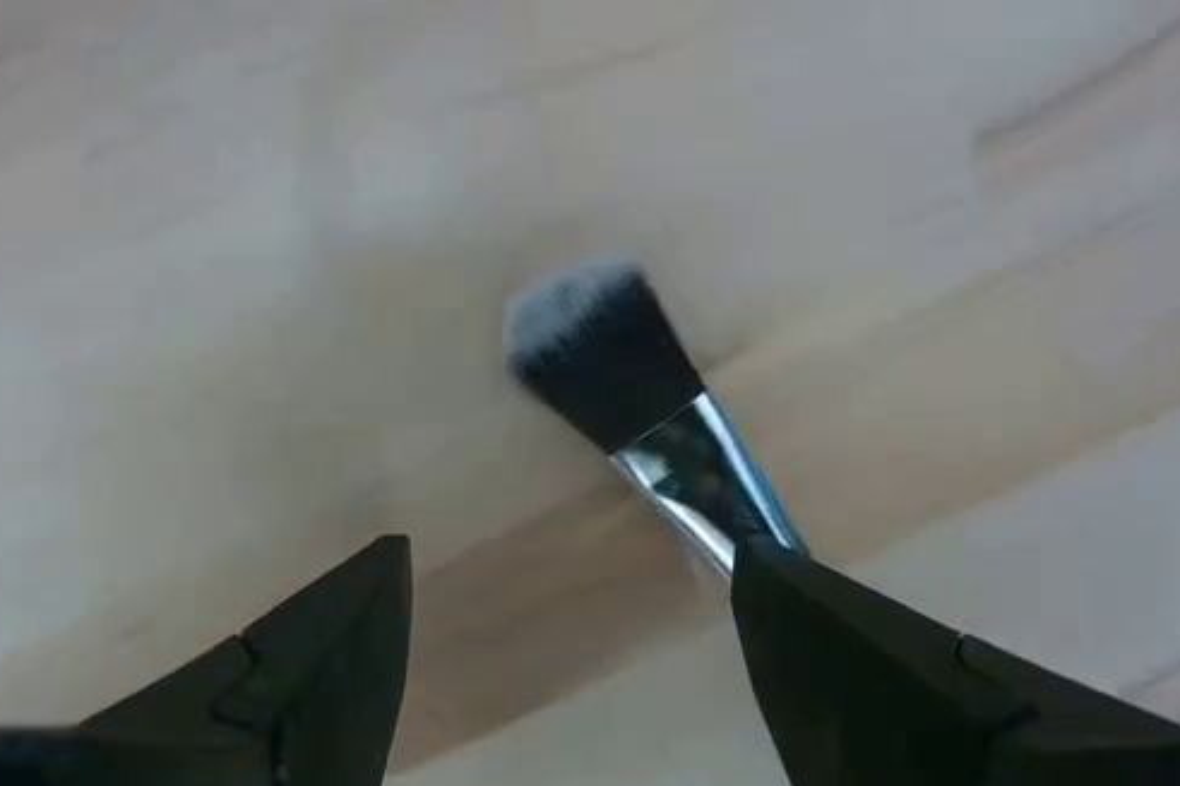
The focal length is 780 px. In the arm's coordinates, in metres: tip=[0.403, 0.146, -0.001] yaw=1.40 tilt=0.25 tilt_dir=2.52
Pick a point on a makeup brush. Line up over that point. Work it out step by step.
Makeup brush: pixel (594, 352)
Spot straight below the gripper: (568, 559)
Gap right in the image ≈ 0.003 m
Gap up in the image ≈ 0.031 m
Image right, in the arm's axes = (cos(yaw), sin(yaw)) = (cos(1.40), sin(1.40)) = (0.170, 0.985)
Image up, in the arm's axes = (-sin(yaw), cos(yaw)) = (-0.985, 0.170)
Move = gap right * image right + gap up * image up = 0.003 * (0.170, 0.985) + 0.031 * (-0.985, 0.170) = (-0.030, 0.008) m
Target = tip + move = (0.403, 0.146) + (-0.030, 0.008) = (0.373, 0.154) m
Length of the move = sqrt((-0.030)^2 + 0.008^2) = 0.031 m
Lined up already (within 0.02 m)? 0.031 >= 0.02, so no
